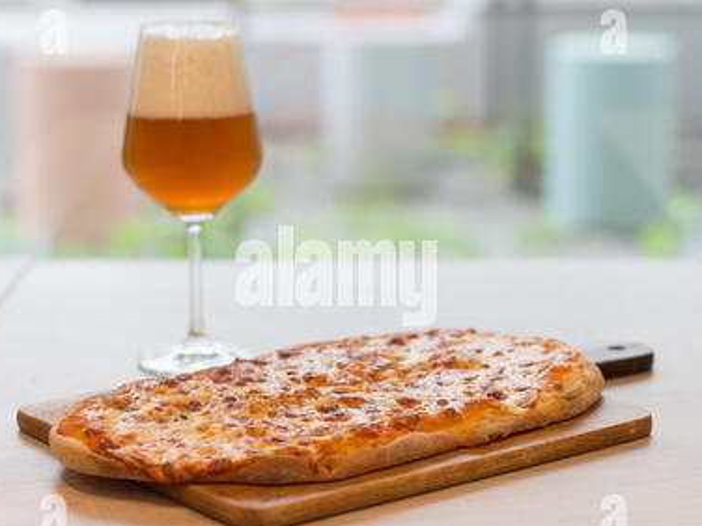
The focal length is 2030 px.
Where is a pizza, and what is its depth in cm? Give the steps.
Location: (327, 407)
Edges: (51, 444), (600, 373)
Span in pixels = sqrt((600 - 51)^2 + (444 - 373)^2) = 554 px
Real span: about 31.0 cm
Depth = focal length * real span / span in pixels = 2030 * 31.0 / 554 = 113.6 cm
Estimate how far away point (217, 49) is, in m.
1.317
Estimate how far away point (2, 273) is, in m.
1.635
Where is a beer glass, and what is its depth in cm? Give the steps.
Location: (191, 152)
Edges: (191, 25), (191, 368)
Span in pixels = 368 - 25 = 343 px
Real span: about 22.3 cm
Depth = focal length * real span / span in pixels = 2030 * 22.3 / 343 = 132.0 cm
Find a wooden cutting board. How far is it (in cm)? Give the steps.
Location: (404, 474)
Edges: (23, 429), (650, 424)
Span in pixels = sqrt((650 - 23)^2 + (429 - 424)^2) = 627 px
Real span: about 33.7 cm
Depth = focal length * real span / span in pixels = 2030 * 33.7 / 627 = 109.1 cm
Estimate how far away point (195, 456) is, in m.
1.071
